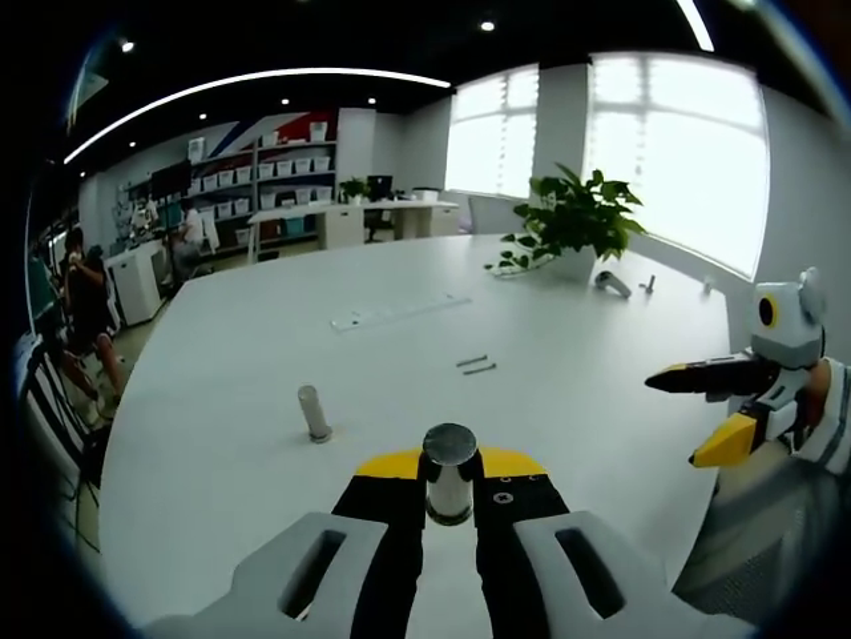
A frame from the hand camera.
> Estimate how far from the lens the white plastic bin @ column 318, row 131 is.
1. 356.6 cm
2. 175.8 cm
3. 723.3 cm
1
